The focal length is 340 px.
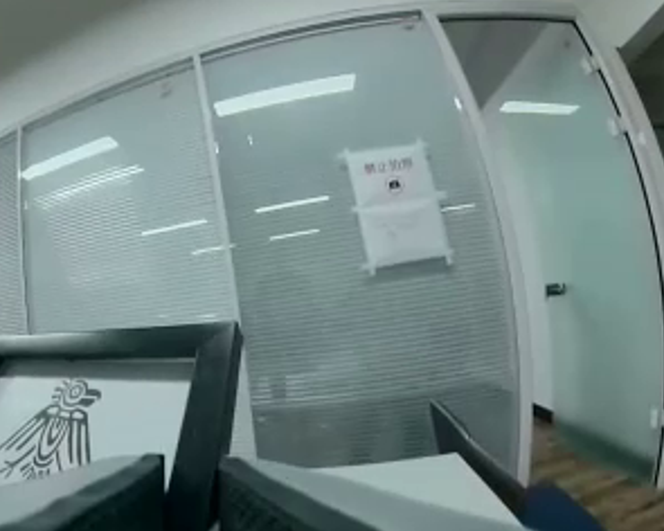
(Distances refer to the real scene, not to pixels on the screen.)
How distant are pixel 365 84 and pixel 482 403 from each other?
1.408m

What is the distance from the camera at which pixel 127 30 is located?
1462 mm

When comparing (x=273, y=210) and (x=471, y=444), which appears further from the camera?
(x=273, y=210)

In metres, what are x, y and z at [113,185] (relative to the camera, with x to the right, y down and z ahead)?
(-0.981, -0.402, 1.350)

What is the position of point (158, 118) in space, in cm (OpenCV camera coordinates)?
(-76.1, -72.5, 140.8)

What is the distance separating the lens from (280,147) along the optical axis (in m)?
1.440

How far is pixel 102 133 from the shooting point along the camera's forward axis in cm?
137.6

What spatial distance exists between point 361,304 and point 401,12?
1.403 metres

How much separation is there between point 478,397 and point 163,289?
138.2 cm

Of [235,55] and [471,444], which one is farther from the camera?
[235,55]

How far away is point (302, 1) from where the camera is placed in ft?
5.087

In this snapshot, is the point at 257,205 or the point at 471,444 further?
the point at 257,205

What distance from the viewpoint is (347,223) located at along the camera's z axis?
4.681 feet

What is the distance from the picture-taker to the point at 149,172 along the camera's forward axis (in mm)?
1373

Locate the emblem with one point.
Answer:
(50, 421)

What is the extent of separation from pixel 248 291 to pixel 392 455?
88.9cm

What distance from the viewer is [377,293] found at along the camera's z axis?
1.406m

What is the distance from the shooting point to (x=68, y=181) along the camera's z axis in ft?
4.364
